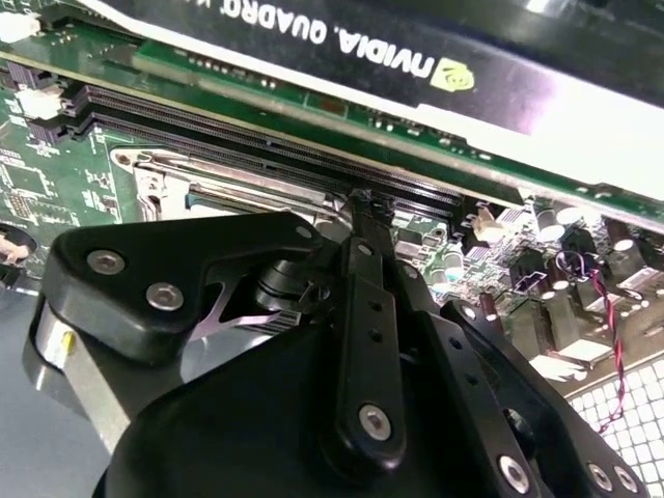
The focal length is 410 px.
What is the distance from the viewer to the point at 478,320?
11.9 centimetres

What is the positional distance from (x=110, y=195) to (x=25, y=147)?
0.112 ft

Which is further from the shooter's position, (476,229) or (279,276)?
(476,229)

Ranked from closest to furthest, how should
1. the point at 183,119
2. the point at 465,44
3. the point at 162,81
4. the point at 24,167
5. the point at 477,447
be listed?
the point at 465,44
the point at 477,447
the point at 162,81
the point at 183,119
the point at 24,167

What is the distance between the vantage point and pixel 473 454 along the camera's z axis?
65 millimetres

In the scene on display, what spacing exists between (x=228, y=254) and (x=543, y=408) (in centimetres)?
7.8

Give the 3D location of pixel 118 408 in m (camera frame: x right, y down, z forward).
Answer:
(-0.033, 0.025, 0.063)

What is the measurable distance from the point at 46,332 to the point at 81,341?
0.012 meters

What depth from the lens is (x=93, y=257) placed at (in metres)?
0.072

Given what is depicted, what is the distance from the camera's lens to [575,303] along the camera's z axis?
0.570ft

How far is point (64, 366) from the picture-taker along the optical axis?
0.247ft

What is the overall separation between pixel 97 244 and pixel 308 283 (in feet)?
0.179

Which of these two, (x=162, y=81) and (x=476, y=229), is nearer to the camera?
(x=162, y=81)

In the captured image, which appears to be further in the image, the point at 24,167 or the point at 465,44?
the point at 24,167

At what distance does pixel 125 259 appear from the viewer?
0.076 meters

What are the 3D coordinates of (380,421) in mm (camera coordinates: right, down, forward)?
(8, 27, 63)

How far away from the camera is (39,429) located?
0.657ft

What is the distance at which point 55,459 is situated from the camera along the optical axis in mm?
195

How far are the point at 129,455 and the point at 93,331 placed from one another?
27 mm

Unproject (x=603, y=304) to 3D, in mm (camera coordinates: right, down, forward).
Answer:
(110, 23, 164)

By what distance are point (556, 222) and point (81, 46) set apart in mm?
155

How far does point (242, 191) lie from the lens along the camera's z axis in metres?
0.157

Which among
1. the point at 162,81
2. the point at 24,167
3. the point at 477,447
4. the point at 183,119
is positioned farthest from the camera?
the point at 24,167
